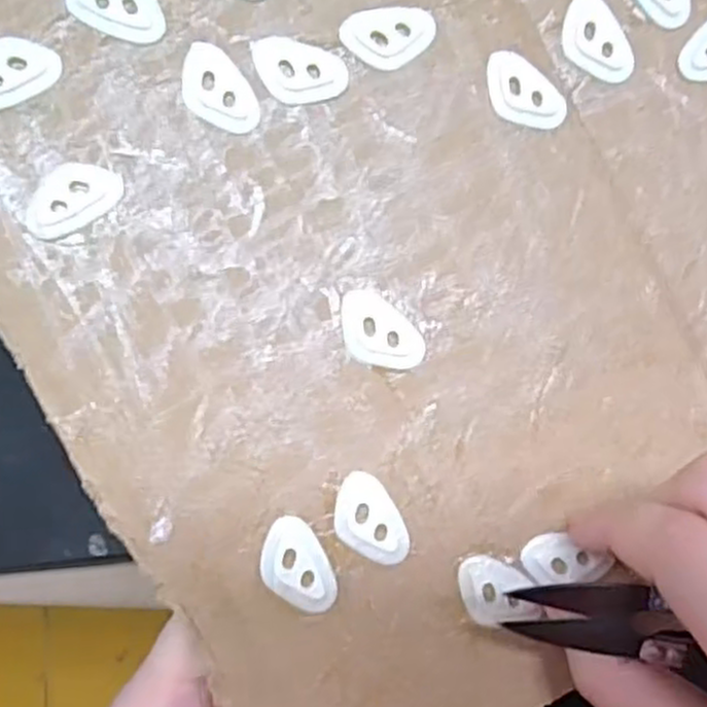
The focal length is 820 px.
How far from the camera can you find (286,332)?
0.222 meters

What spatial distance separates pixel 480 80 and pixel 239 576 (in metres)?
0.151

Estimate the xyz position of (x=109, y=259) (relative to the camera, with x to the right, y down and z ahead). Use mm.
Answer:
(-64, -25, 216)

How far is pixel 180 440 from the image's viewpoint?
0.707ft

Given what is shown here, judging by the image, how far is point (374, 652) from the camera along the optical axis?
0.717 feet

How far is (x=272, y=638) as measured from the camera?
0.701 ft

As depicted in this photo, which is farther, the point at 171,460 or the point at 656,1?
the point at 656,1

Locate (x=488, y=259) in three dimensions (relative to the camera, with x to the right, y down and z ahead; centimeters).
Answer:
(3.7, -2.6, 23.1)

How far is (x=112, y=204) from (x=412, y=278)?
0.270 feet

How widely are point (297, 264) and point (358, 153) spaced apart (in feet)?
0.115

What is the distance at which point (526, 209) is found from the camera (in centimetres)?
23.3

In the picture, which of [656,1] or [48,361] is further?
[656,1]

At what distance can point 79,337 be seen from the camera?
0.702 ft

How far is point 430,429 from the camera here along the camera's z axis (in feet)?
0.740

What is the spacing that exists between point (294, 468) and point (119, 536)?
0.048 meters

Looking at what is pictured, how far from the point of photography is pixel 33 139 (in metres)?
0.215

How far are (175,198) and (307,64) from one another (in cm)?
5.1

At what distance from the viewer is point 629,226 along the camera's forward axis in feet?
0.781

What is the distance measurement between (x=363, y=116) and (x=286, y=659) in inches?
5.80

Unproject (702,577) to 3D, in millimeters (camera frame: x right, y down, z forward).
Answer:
(76, 49, 179)
